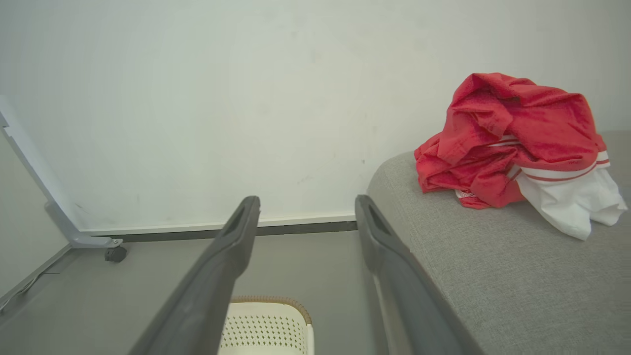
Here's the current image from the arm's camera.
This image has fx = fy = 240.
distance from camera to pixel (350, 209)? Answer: About 77 cm
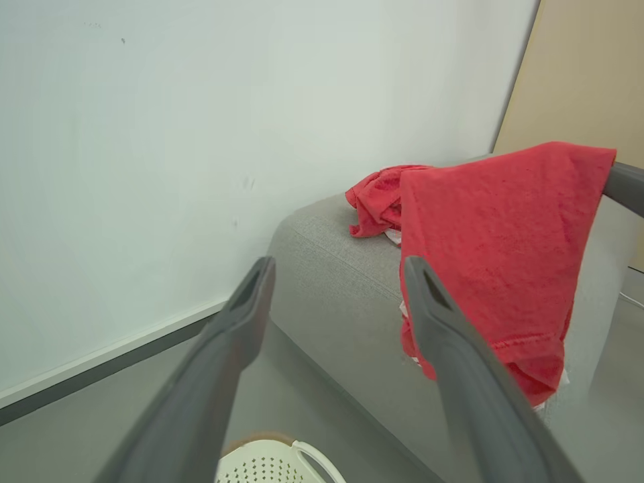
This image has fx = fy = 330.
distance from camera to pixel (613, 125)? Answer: About 111 cm
